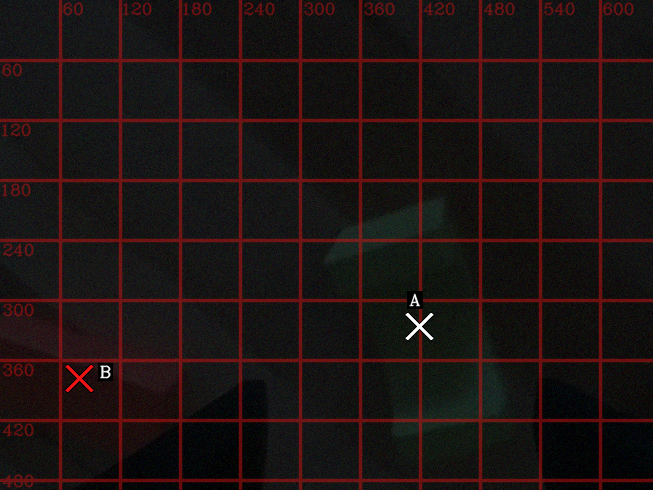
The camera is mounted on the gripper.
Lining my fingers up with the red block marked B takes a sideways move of 9.5 centimeters left.
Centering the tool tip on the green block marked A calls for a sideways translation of 0.7 centimeters right.
